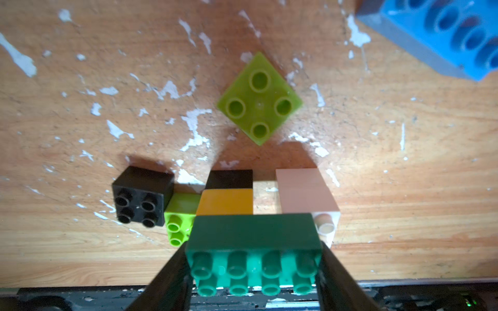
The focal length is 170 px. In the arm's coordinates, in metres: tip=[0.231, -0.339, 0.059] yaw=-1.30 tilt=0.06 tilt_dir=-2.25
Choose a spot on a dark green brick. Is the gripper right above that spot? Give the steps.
Dark green brick: at (253, 232)
Going straight down, the gripper lands at: (252, 249)
Gap right in the picture ≈ 0.001 m
Gap up in the picture ≈ 0.018 m
Picture right, in the arm's axes = (cos(yaw), sin(yaw)) = (cos(-1.30), sin(-1.30)) = (0.267, -0.964)
Picture up, in the arm's axes = (-sin(yaw), cos(yaw)) = (0.964, 0.267)
Move = gap right × picture right + gap up × picture up = 0.001 × (0.267, -0.964) + 0.018 × (0.964, 0.267) = (0.018, 0.004) m
Target = tip + move = (0.231, -0.339) + (0.018, 0.004) = (0.249, -0.335) m
Length of the move = √(0.018² + 0.004²) = 0.018 m
Lined up (within 0.02 m)? 0.018 < 0.02, so yes
